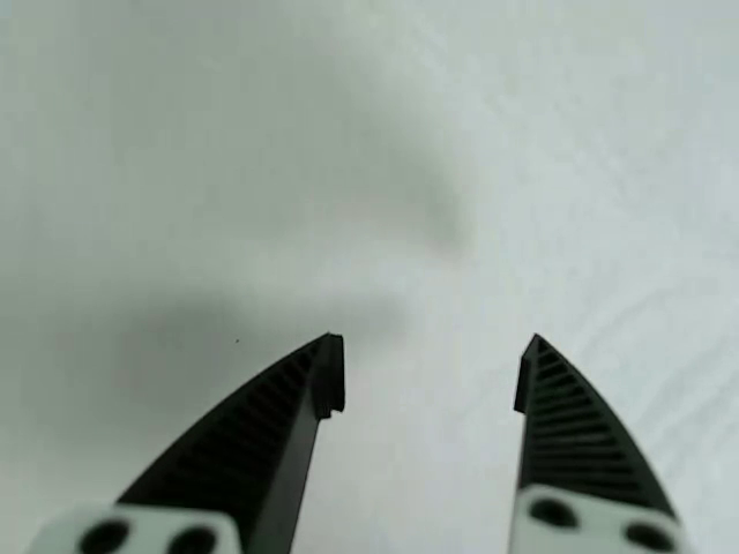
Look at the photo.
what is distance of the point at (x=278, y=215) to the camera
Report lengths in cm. About 15.9 cm.
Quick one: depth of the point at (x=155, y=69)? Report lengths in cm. That's 15.6 cm.
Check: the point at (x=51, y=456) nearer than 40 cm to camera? yes
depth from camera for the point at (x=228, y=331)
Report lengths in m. About 0.165 m.
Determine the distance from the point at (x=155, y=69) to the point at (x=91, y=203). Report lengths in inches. Straight line: 1.8 in.
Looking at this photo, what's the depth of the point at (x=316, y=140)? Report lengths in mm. I'd estimate 156 mm.
